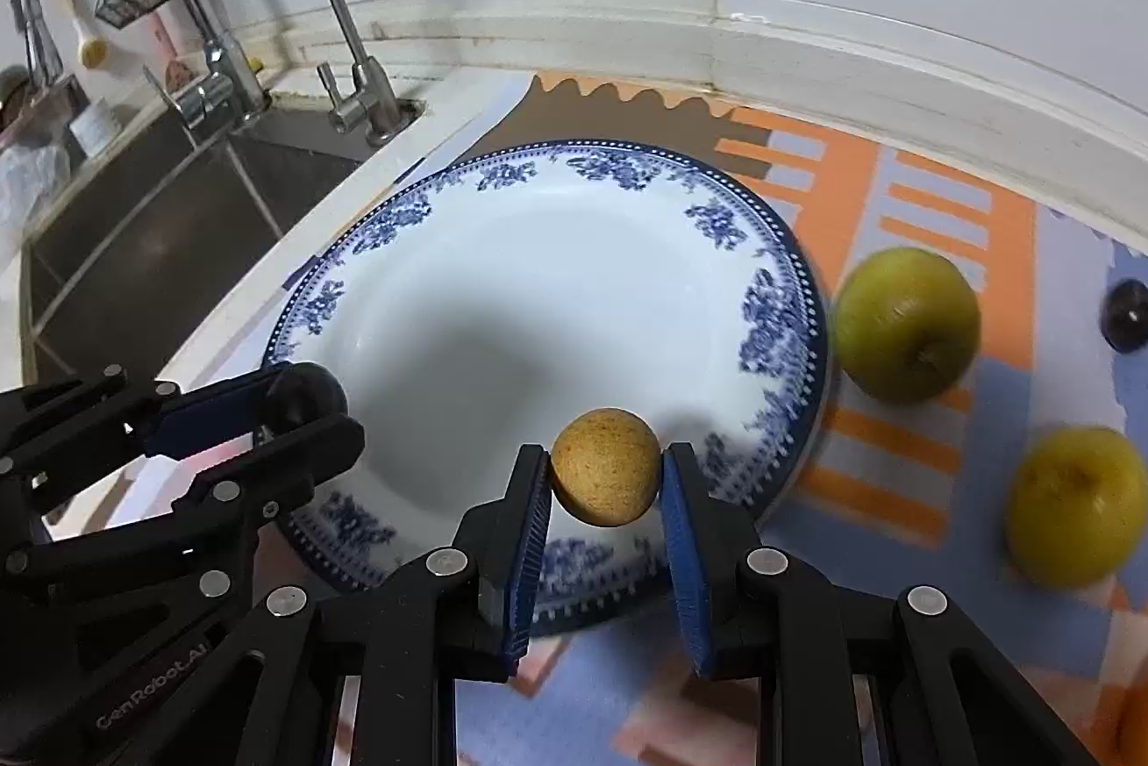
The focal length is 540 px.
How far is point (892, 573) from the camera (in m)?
0.126
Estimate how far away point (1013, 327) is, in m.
0.167
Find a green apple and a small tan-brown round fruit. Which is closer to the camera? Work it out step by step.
Green apple: pixel (905, 310), depth ≈ 13.4 cm
Small tan-brown round fruit: pixel (608, 448), depth ≈ 11.1 cm
Compare the depths: 11.1 < 13.4
Closer: small tan-brown round fruit
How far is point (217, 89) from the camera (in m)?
0.420
